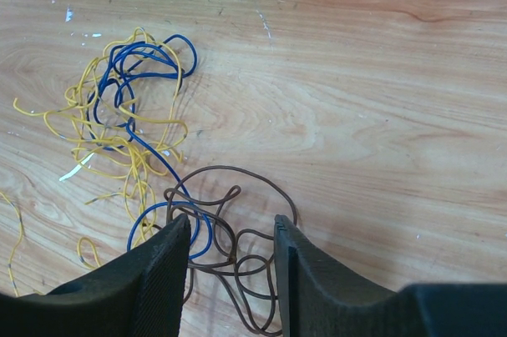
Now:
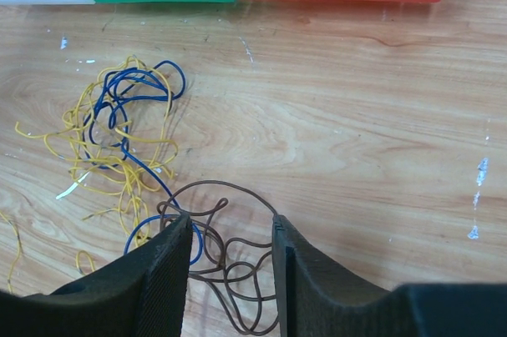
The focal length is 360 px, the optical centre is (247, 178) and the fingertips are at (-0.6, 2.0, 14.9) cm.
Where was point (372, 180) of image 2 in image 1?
[399, 170]
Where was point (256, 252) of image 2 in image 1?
[269, 244]
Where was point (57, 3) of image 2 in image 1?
out of view
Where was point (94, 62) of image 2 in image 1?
[101, 35]
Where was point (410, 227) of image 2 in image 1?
[440, 223]
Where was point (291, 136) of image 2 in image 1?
[310, 119]
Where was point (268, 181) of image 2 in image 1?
[284, 168]
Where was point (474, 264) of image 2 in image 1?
out of view
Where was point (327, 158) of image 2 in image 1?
[350, 145]
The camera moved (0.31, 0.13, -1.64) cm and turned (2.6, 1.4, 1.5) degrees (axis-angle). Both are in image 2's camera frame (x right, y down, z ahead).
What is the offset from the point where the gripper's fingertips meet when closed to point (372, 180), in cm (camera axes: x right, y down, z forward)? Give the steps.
In image 1: (399, 170)
Lens distortion: small
Corrected for the turn = (399, 170) rotated by (-2.6, -1.4, -1.5) degrees = (389, 183)
Disparity in x = 389 - 372 = 17 px
Pixels from centre = 389 - 247 = 142 px
Depth = (focal length * move right - pixels from centre * move ahead) / disparity = (360 * 0.31 - 142 * (-1.64)) / 17 = (111.6 - (-232.88)) / 17 = 344.48 / 17 = 20.3 cm
Right of the camera = (x - centre x) * depth / focal length = (372 - 247) * 20.3 / 360 = 7.0 cm
Down from the camera = (y - centre y) * depth / focal length = (180 - 178) * 20.3 / 360 = 0.1 cm
From the fingertips = (right, down, depth) - fingertips = (7.0, 0.1, 20.3) - (-0.6, 2.0, 14.9) = (7.6, -1.9, 5.4) cm
Between the fingers? no
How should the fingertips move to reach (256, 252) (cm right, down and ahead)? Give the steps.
In image 1: (269, 244)
Lens distortion: small
Corrected for the turn = (269, 244) rotated by (-2.6, -1.4, -1.5) degrees = (262, 260)
Disparity in y = 260 - 252 = 8 px, too small to triangulate
Depth by eye ~ 20.8 cm
Right of the camera = (x - centre x) * depth / focal length = (256 - 247) * 20.8 / 360 = 0.5 cm
Down from the camera = (y - centre y) * depth / focal length = (252 - 178) * 20.8 / 360 = 4.3 cm
From the fingertips = (right, down, depth) - fingertips = (0.5, 4.3, 20.8) - (-0.6, 2.0, 14.9) = (1.1, 2.3, 5.9) cm
Between the fingers? no
